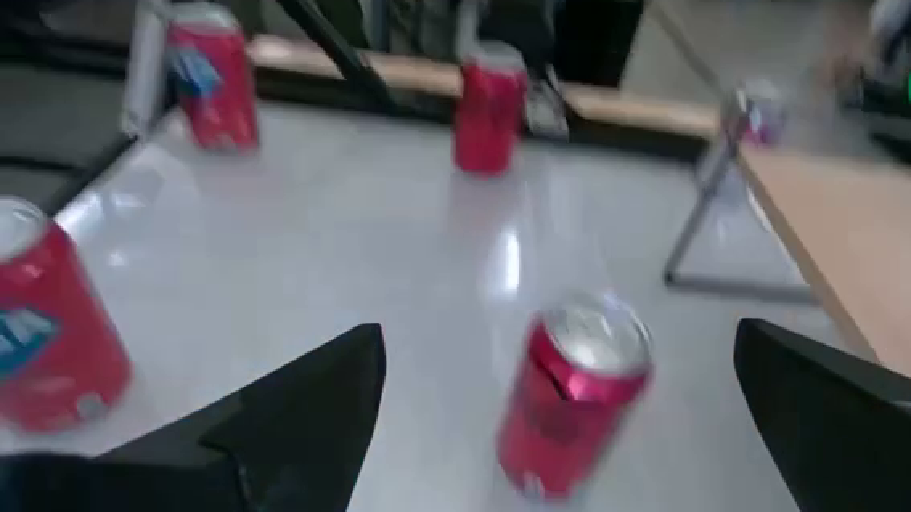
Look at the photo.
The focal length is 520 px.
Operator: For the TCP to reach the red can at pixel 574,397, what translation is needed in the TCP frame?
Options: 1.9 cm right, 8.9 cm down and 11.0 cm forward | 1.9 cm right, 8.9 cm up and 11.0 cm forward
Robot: 1.9 cm right, 8.9 cm down and 11.0 cm forward
